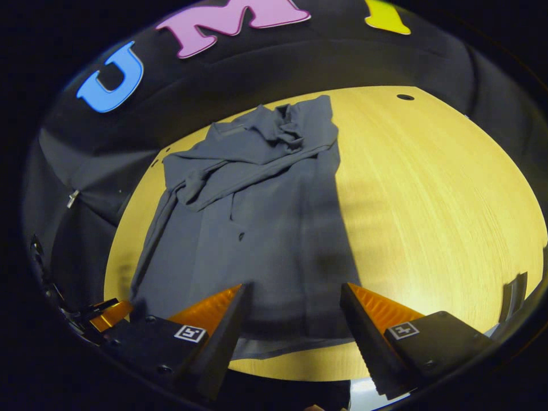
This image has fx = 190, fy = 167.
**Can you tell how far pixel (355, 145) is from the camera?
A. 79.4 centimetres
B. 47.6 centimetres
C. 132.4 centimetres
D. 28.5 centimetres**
D.

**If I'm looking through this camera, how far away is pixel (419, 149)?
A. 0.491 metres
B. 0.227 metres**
B.

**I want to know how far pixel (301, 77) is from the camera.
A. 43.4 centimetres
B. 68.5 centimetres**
A.

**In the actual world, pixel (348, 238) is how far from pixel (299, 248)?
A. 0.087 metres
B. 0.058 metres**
B.

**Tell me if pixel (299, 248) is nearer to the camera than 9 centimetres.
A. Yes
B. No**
B.

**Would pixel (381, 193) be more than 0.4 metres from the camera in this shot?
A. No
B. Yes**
A.

